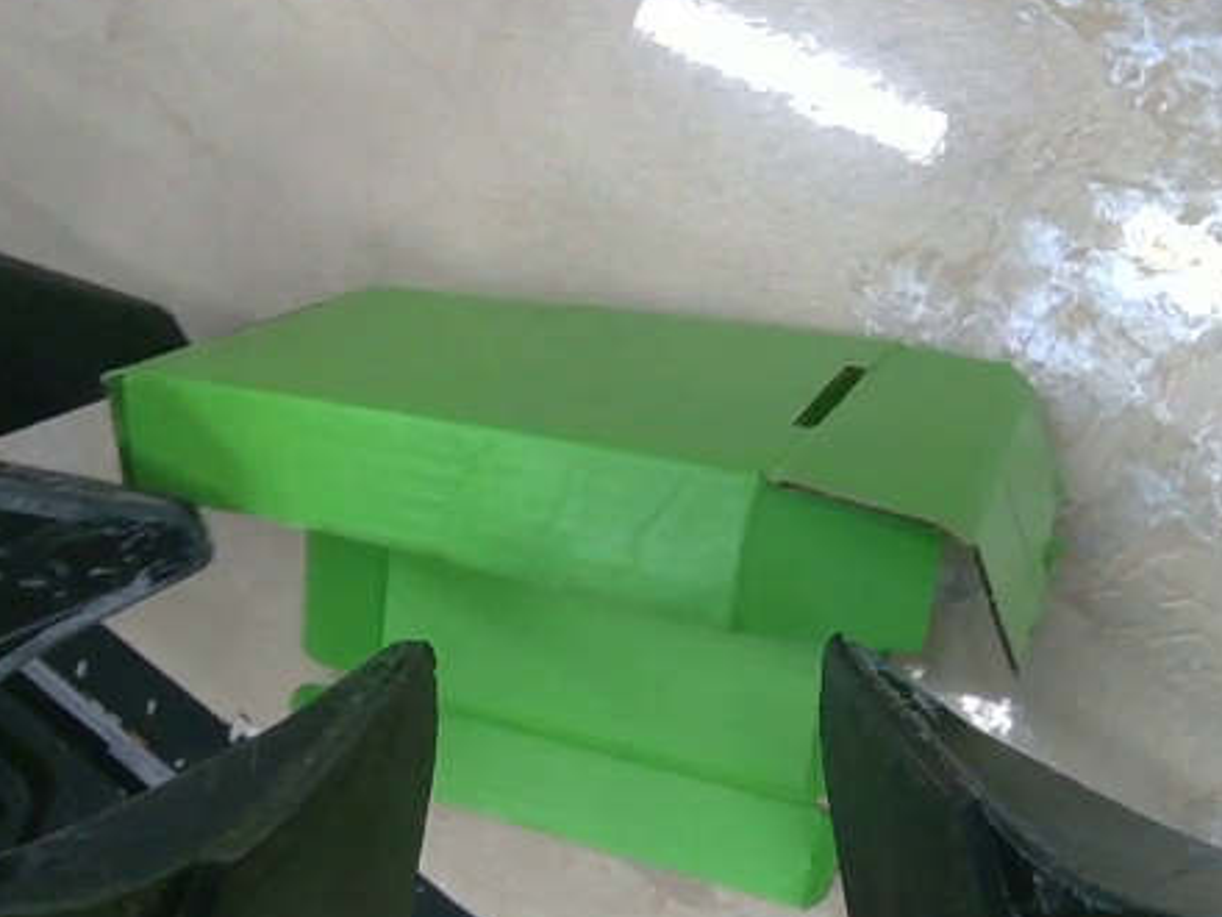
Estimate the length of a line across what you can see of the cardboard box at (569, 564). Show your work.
Real span: about 12.3 cm
Edges: (531, 824), (607, 310)
Span in pixels = sqrt((607 - 531)^2 + (824 - 310)^2) = 520 px
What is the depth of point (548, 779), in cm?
26.3
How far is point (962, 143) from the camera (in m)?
0.22
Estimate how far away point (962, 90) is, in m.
0.21
